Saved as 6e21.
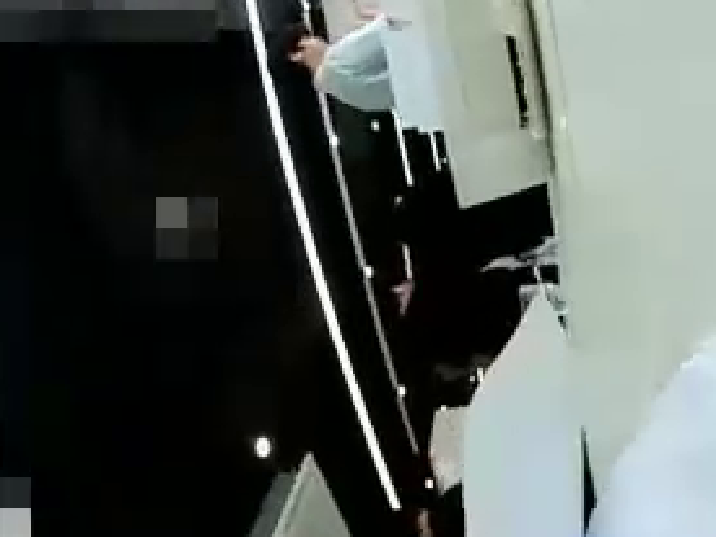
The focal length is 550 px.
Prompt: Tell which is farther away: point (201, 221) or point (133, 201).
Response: Point (201, 221)

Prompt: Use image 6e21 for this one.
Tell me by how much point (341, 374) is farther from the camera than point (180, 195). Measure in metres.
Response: Around 1.18 m

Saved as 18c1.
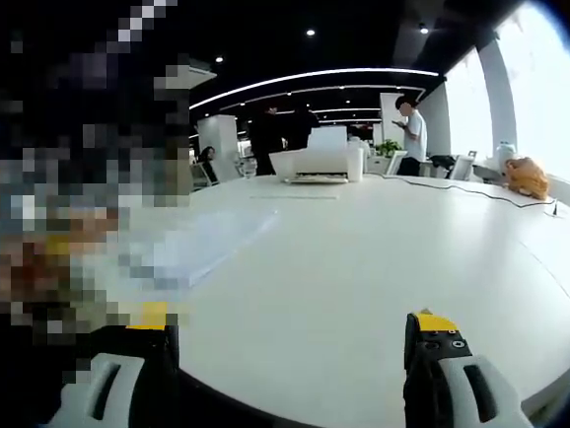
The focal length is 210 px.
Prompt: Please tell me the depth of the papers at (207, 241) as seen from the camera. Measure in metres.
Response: Around 0.37 m

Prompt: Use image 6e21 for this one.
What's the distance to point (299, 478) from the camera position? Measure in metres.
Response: Around 3.33 m

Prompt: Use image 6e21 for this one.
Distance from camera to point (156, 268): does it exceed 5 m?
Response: No

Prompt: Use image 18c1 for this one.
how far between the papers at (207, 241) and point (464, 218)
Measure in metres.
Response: Around 0.57 m

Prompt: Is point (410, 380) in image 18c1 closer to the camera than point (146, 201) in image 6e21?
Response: Yes

